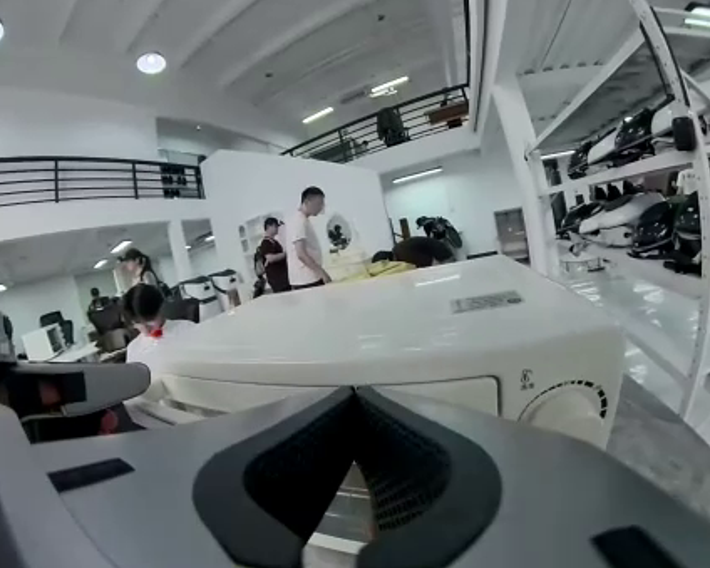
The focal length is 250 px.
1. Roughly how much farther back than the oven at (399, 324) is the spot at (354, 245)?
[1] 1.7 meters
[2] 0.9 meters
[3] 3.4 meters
[3]
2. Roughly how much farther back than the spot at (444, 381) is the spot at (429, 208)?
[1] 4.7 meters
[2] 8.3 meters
[1]
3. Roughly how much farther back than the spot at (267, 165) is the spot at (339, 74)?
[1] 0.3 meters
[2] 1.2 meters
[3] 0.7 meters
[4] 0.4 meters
[3]
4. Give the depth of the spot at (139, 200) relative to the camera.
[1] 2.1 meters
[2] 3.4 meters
[2]
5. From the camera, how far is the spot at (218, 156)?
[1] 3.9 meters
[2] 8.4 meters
[1]
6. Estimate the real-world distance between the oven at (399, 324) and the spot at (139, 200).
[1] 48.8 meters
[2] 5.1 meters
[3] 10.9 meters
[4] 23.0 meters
[2]
